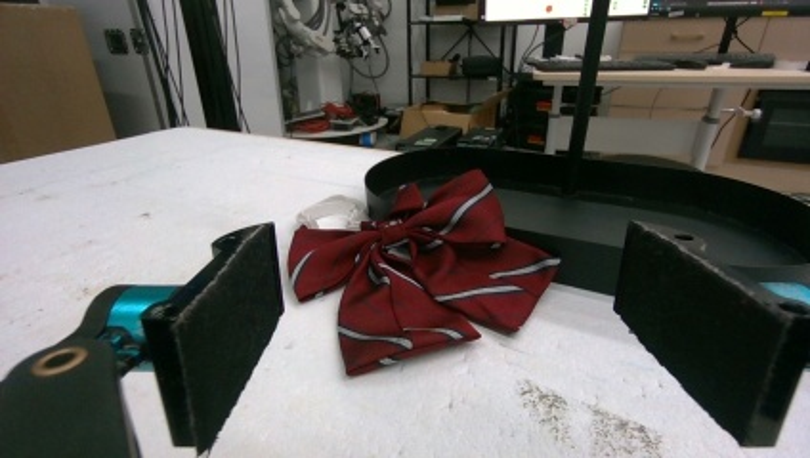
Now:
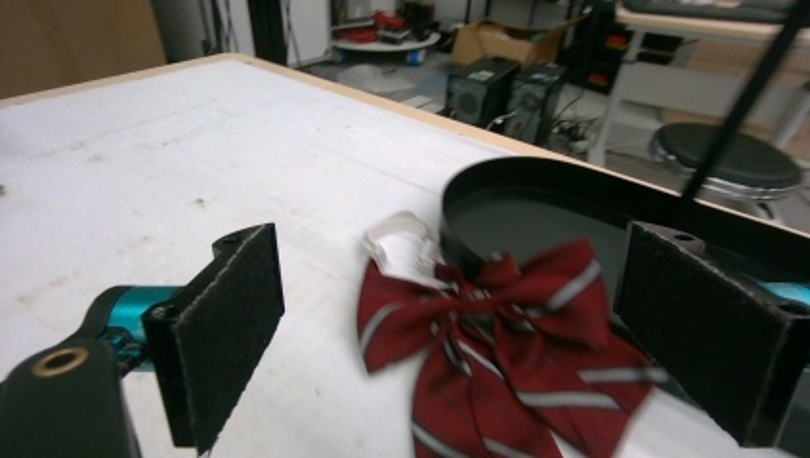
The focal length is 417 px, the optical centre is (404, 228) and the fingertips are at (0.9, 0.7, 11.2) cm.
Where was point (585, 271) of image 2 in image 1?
[481, 192]
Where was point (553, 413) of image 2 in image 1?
[464, 302]
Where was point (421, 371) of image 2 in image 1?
[346, 291]
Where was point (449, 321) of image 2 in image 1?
[370, 250]
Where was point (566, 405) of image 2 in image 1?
[476, 294]
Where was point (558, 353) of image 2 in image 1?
[469, 264]
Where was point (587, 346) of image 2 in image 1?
[491, 250]
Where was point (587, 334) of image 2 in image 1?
[487, 237]
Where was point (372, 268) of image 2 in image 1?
[302, 229]
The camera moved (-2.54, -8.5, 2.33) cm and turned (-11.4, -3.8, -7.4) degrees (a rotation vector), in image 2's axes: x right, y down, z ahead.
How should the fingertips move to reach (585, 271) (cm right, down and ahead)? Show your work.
Match in image 1: (481, 192)
Lens distortion: small
Corrected for the turn = (481, 192) rotated by (11.4, 3.8, 7.4) degrees = (523, 118)
Parallax in y = 118 − 271 = -153 px
Pixels from centre = 118 − 228 = -110 px
Depth = (focal length × move down − pixels from centre × move ahead) ÷ parallax = (417 × (-8.5) − (-110) × 2.33) ÷ (-153) = (-3544.5 − (-256.3)) ÷ (-153) = -3288.2 ÷ (-153) = 21.5 cm
Right of the camera = (x − centre x) × depth ÷ focal length = (585 − 404) × 21.5 ÷ 417 = 9.3 cm
Down from the camera = (y − centre y) × depth ÷ focal length = (271 − 228) × 21.5 ÷ 417 = 2.2 cm
Offset = (right, down, depth) − fingertips = (9.3, 2.2, 21.5) − (0.9, 0.7, 11.2) = (8.4, 1.5, 10.3) cm
If I closed now, would that point be between the fingertips? no
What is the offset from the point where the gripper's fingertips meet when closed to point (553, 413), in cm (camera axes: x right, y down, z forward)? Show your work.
Match in image 1: (464, 302)
Lens distortion: small
Corrected for the turn = (464, 302) rotated by (11.4, 3.8, 7.4) degrees = (487, 228)
Parallax in y = 228 − 413 = -185 px
Pixels from centre = 228 − 228 = 0 px
Depth = (focal length × move down − pixels from centre × move ahead) ÷ parallax = (417 × (-8.5) − 0 × 2.33) ÷ (-185) = (-3544.5 − 0) ÷ (-185) = -3544.5 ÷ (-185) = 19.2 cm
Right of the camera = (x − centre x) × depth ÷ focal length = (553 − 404) × 19.2 ÷ 417 = 6.9 cm
Down from the camera = (y − centre y) × depth ÷ focal length = (413 − 228) × 19.2 ÷ 417 = 8.5 cm
Offset = (right, down, depth) − fingertips = (6.9, 8.5, 19.2) − (0.9, 0.7, 11.2) = (6.0, 7.8, 8.0) cm
If I closed now, would that point be between the fingertips? no
